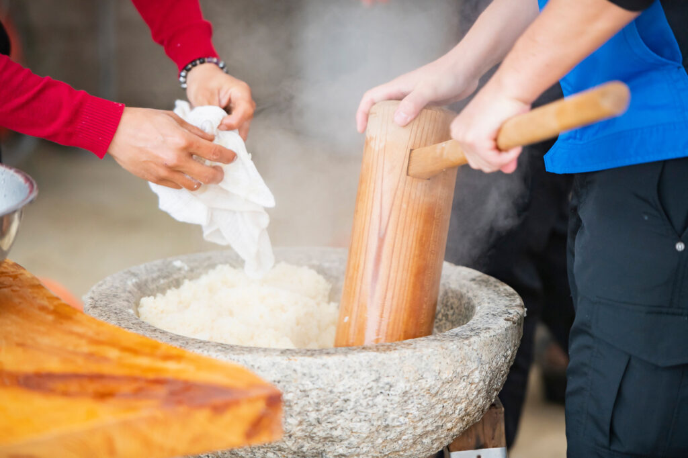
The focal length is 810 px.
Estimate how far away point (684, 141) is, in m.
0.857
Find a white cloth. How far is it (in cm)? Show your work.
Position in the image: (226, 198)
Edge pixels: (185, 102), (257, 277)
Size in pixels = √((257 − 185)² + (277 − 102)²) = 189 px
Physical size ≈ 25.6 cm
Distance = focal length × physical size ÷ size in pixels = 810 × 25.6 ÷ 189 = 109.7 cm
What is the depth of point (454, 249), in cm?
147.0
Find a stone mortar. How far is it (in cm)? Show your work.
Position in the image: (355, 375)
Edge pixels: (84, 307), (500, 385)
Size in pixels = √((500 − 84)² + (385 − 307)²) = 423 px
Physical size ≈ 46.0 cm
Distance = focal length × physical size ÷ size in pixels = 810 × 46.0 ÷ 423 = 88.1 cm
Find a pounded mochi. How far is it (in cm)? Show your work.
Position in the image: (248, 308)
Edge pixels: (138, 307), (336, 309)
Size in pixels = √((336 − 138)² + (309 − 307)²) = 198 px
Physical size ≈ 27.0 cm
Distance = focal length × physical size ÷ size in pixels = 810 × 27.0 ÷ 198 = 110.5 cm
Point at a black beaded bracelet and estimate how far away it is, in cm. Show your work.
Position in the image: (198, 63)
Edge pixels: (179, 76), (224, 60)
Size in pixels = √((224 − 179)² + (76 − 60)²) = 48 px
Physical size ≈ 7.9 cm
Distance = focal length × physical size ÷ size in pixels = 810 × 7.9 ÷ 48 = 133.3 cm
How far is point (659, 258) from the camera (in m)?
0.874
